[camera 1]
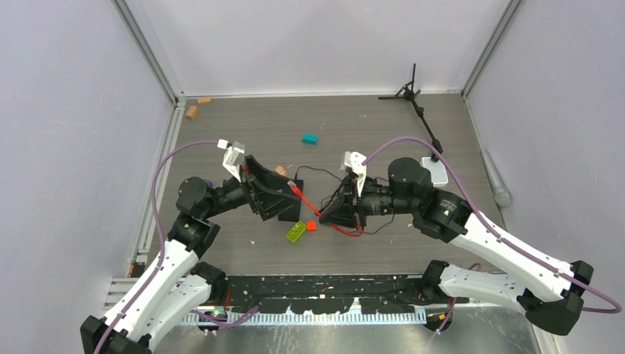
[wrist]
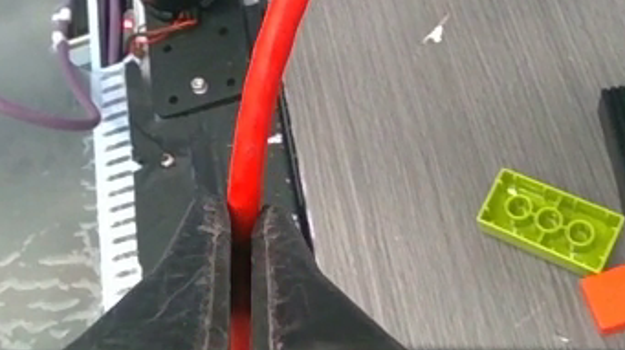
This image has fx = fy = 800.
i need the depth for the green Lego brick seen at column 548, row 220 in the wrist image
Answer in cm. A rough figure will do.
41 cm
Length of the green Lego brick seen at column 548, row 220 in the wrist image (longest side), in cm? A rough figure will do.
7 cm
